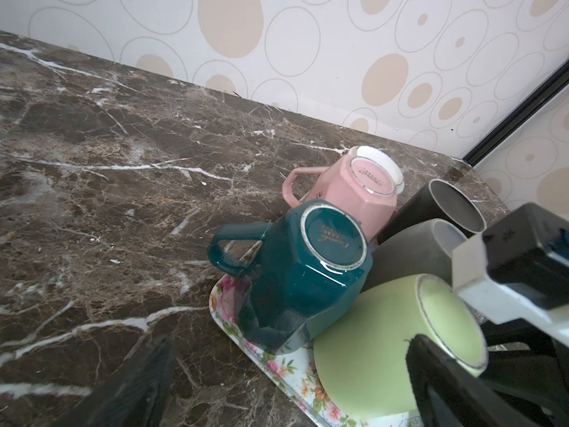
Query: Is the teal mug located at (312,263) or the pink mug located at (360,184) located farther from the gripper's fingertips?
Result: The pink mug
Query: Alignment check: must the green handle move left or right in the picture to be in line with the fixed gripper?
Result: Right
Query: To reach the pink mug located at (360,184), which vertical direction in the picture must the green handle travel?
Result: Up
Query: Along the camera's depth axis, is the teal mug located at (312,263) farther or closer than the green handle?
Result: Closer
